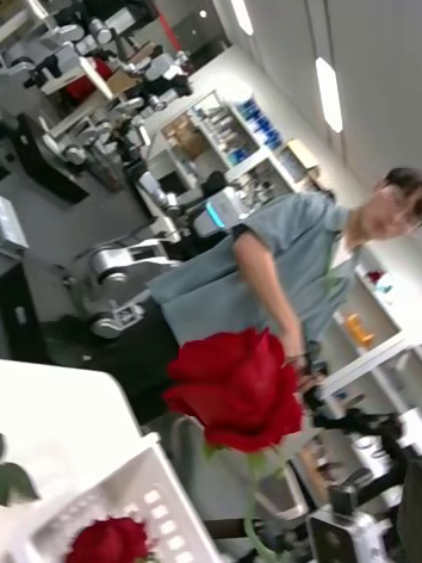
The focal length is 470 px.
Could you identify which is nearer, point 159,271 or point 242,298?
point 242,298

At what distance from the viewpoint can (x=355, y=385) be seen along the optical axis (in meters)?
4.903

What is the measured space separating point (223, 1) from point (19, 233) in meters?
4.856

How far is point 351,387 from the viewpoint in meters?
4.908

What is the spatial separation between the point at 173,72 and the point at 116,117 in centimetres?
76.0

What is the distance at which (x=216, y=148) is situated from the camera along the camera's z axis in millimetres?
5641

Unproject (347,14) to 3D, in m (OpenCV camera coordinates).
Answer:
(1.179, -2.300, 3.876)

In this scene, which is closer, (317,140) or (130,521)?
(130,521)

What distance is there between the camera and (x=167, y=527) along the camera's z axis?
749mm

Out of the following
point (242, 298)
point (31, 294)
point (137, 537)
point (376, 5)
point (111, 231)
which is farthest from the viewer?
point (111, 231)

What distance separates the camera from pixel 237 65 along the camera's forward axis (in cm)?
597.8

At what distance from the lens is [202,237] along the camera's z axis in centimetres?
221.8

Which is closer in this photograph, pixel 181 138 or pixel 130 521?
pixel 130 521

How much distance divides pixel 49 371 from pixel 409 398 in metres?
4.578

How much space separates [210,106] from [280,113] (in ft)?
2.948

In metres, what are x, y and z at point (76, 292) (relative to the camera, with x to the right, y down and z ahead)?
(-0.710, 0.058, 2.465)

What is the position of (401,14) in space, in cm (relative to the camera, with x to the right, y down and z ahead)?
(138.8, -194.6, 328.5)

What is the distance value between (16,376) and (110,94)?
392.2 centimetres

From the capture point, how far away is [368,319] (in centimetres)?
516.1

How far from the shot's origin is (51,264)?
2.930 meters

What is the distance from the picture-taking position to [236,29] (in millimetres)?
5986

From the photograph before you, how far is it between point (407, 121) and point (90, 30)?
296.2cm

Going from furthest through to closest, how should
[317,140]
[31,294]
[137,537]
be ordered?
[317,140] → [31,294] → [137,537]
